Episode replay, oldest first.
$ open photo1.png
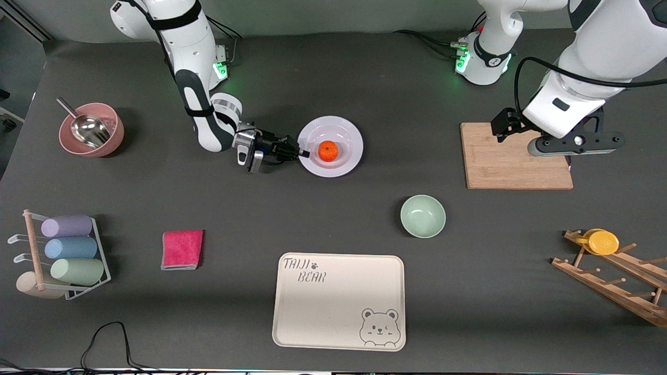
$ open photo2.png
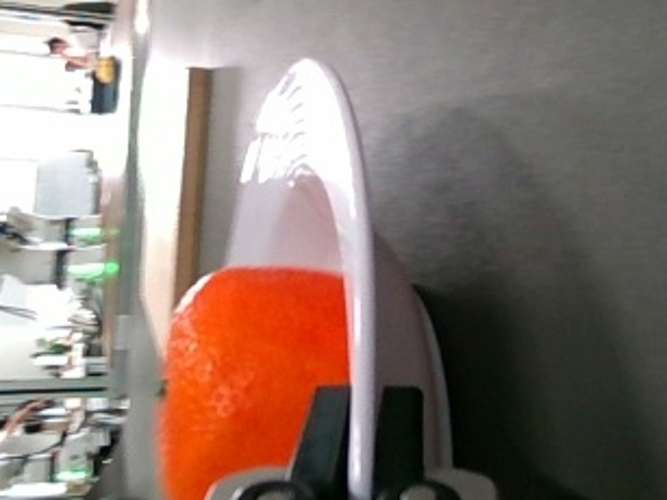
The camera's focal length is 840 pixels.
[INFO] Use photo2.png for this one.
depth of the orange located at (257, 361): 7.6 inches.
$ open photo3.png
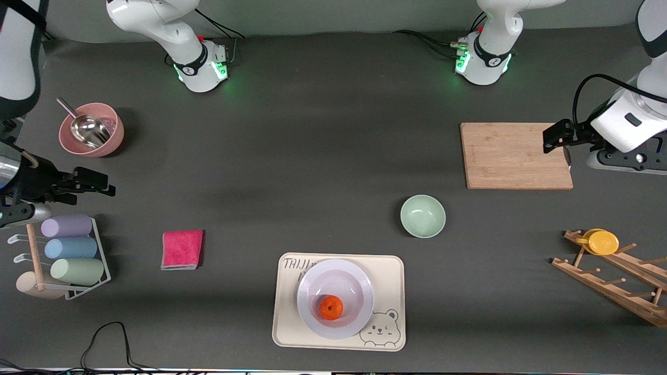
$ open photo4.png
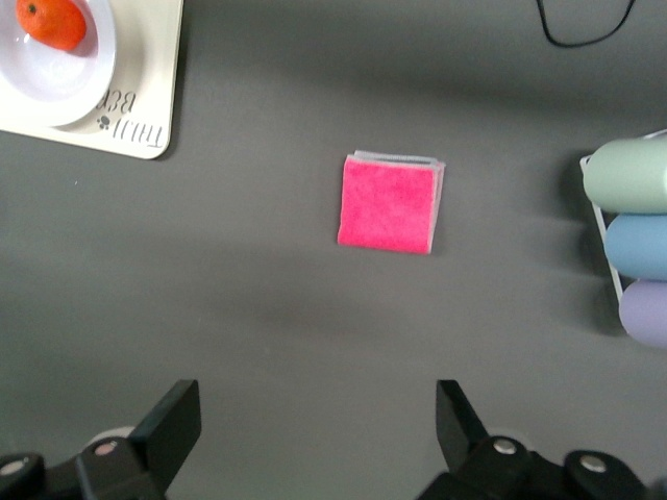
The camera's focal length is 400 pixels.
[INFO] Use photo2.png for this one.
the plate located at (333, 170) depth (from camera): 6.7 inches.
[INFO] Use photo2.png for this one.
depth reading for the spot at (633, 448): 5.5 inches.
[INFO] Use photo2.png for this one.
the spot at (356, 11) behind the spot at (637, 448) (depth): 5.9 inches.
